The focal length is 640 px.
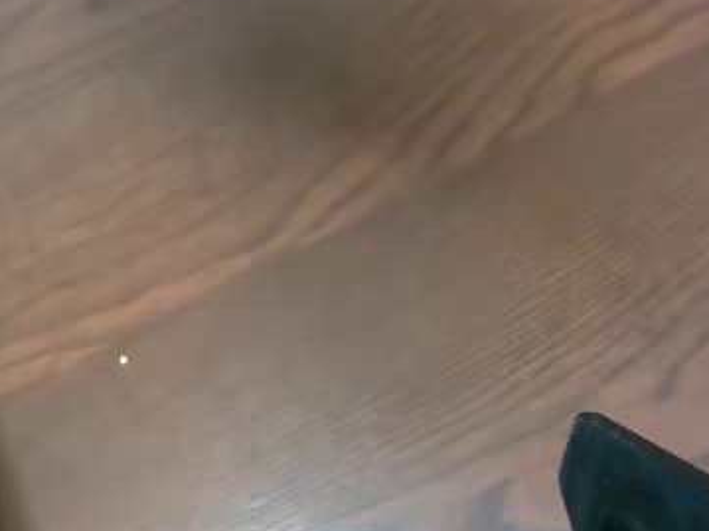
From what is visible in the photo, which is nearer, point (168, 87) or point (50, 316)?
point (50, 316)

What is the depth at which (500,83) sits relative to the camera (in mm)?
452

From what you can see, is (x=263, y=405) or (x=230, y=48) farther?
(x=230, y=48)

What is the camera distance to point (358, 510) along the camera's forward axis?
0.398 m

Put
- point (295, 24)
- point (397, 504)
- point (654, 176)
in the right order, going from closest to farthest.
point (397, 504), point (654, 176), point (295, 24)

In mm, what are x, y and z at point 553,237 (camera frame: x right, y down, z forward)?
(123, -18, 430)

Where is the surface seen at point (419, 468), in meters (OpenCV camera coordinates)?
(0.037, 0.121, 0.403)

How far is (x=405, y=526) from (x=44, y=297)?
0.281m

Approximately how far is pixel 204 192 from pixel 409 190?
141 mm

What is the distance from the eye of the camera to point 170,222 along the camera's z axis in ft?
1.431

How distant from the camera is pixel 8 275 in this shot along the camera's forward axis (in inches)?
16.94

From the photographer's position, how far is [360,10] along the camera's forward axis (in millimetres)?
467

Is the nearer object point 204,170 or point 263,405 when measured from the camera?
point 263,405

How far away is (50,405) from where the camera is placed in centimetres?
41.1

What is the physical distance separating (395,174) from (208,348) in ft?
0.561

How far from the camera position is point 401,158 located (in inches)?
17.43

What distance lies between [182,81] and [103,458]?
0.272m

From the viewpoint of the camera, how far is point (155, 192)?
441 millimetres

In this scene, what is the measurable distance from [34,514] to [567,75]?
45.8cm

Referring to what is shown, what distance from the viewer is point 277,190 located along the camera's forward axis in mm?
439

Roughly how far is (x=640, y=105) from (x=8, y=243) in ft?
1.461

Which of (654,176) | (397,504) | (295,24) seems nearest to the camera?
(397,504)

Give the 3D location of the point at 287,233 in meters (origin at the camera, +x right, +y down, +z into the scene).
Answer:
(-0.046, -0.022, 0.433)
